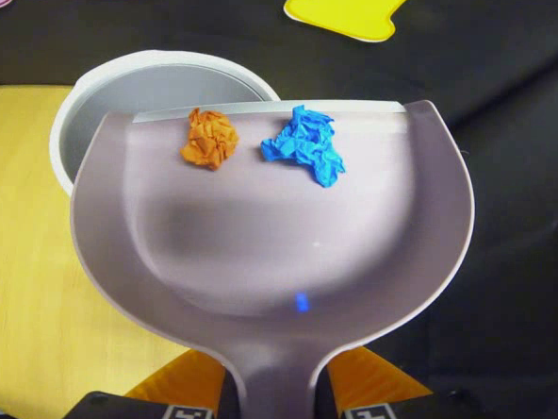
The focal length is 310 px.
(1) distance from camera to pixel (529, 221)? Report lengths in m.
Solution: 0.426 metres
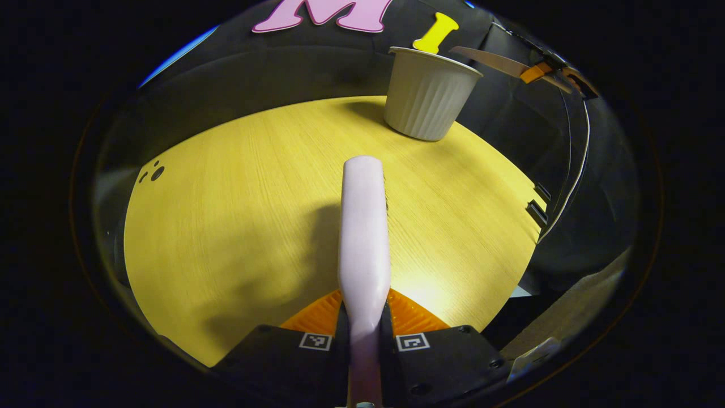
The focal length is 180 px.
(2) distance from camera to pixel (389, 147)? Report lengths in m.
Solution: 0.351 metres
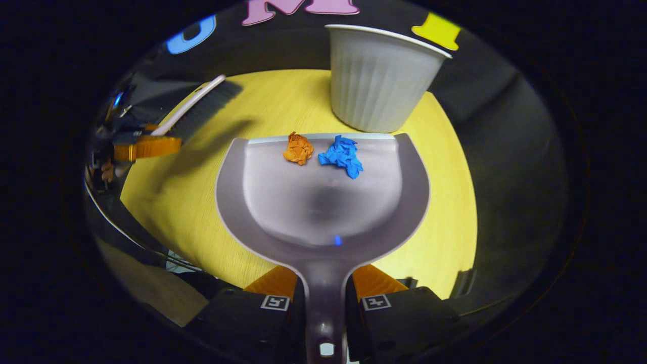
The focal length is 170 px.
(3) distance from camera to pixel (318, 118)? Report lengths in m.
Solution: 0.335 metres
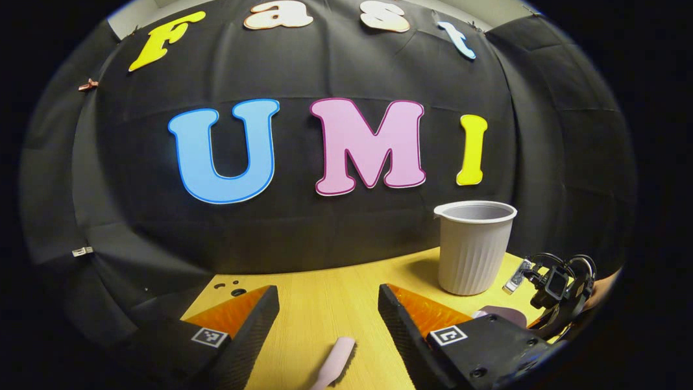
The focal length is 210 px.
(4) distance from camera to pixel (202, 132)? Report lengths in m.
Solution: 0.462 metres
